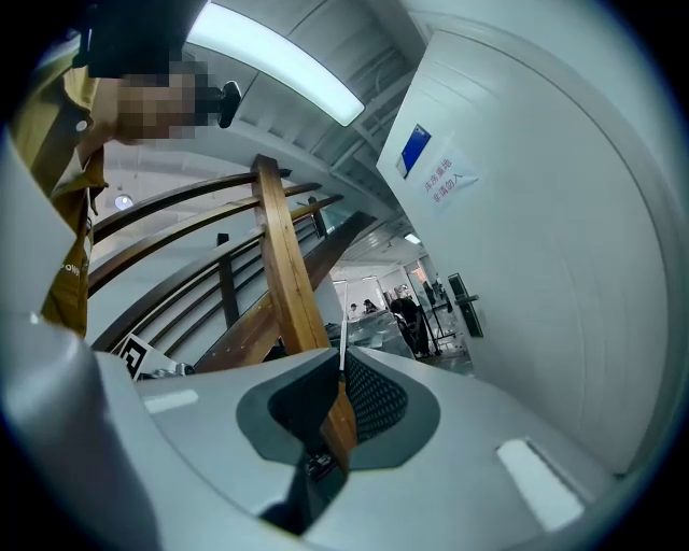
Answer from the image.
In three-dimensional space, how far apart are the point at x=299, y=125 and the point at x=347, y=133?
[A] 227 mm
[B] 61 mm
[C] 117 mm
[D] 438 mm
[D]
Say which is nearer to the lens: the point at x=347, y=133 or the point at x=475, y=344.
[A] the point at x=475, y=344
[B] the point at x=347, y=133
[A]
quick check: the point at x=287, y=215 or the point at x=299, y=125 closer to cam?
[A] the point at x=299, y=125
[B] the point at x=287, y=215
[B]
